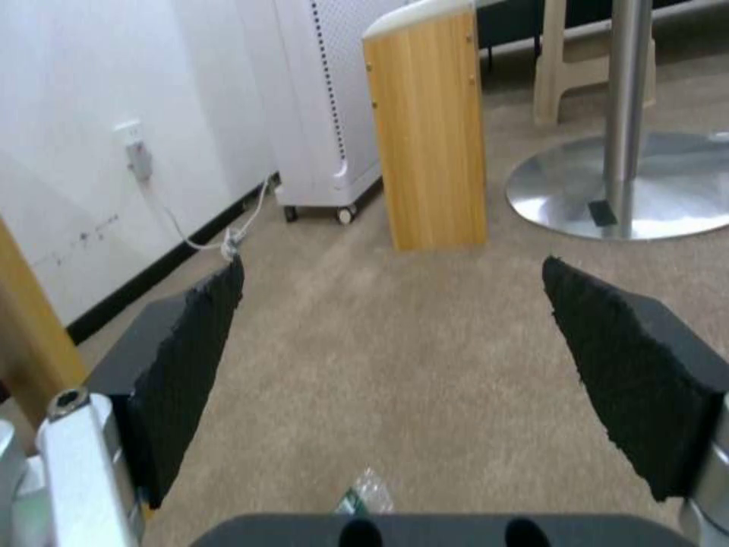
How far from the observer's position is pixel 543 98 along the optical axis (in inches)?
54.24

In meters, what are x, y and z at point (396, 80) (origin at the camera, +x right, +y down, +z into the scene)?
(0.067, -0.314, 0.804)

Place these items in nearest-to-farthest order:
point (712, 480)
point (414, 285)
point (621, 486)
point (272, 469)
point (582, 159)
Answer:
1. point (712, 480)
2. point (621, 486)
3. point (272, 469)
4. point (414, 285)
5. point (582, 159)

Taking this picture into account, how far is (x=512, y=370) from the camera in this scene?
589 millimetres

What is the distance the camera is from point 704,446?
0.235 feet

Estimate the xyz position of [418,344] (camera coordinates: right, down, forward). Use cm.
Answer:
(9.7, 10.3, 69.1)

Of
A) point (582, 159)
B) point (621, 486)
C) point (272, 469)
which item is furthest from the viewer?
point (582, 159)

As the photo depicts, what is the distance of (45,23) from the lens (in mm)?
962

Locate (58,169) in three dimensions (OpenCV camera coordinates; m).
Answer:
(-0.846, -0.208, 0.995)

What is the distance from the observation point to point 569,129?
1.290 meters

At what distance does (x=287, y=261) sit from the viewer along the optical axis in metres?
1.095

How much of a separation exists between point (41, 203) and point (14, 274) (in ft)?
2.406

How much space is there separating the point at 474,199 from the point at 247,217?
956 mm

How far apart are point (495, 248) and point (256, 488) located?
0.626 m

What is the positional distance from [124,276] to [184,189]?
30.1cm

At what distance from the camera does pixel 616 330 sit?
91 millimetres

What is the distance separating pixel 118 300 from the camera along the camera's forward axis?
1137 mm

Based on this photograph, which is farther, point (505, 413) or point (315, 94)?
point (315, 94)

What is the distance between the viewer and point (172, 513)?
0.555m

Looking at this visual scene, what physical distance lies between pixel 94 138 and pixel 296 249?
2.074 feet

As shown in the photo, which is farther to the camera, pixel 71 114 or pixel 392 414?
pixel 71 114

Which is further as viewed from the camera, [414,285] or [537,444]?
[414,285]

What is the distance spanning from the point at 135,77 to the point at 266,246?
0.570m
